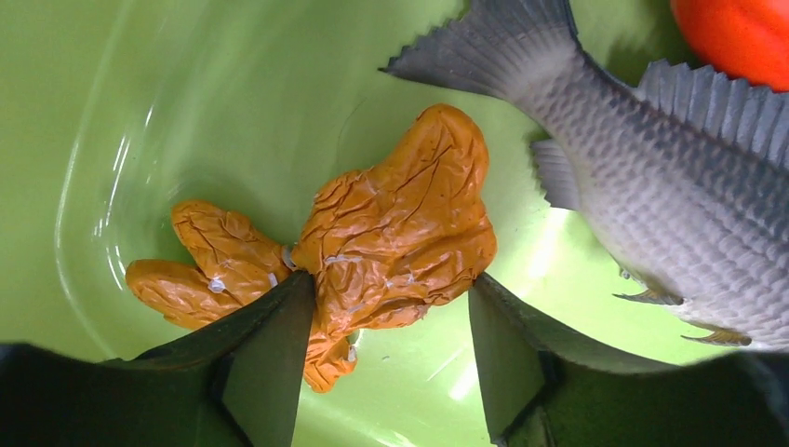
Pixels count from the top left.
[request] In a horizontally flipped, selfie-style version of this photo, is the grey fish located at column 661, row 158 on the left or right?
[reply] left
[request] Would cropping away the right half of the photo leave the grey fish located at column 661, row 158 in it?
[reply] no
